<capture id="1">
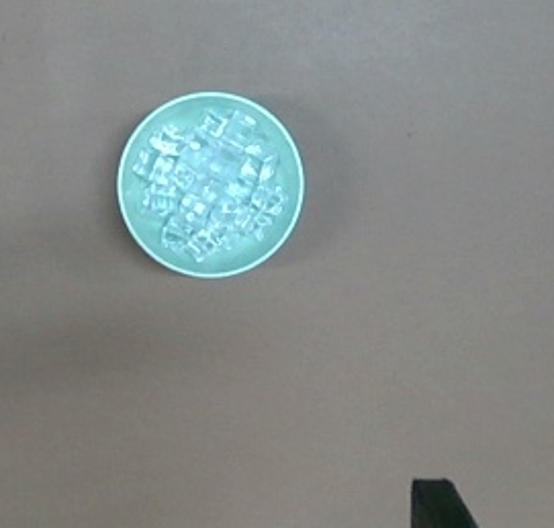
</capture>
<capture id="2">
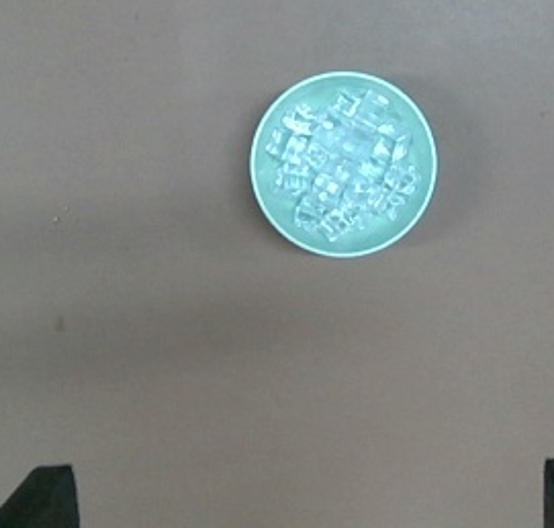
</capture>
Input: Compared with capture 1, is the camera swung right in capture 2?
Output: no
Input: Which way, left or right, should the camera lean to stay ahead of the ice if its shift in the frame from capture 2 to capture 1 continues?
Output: left
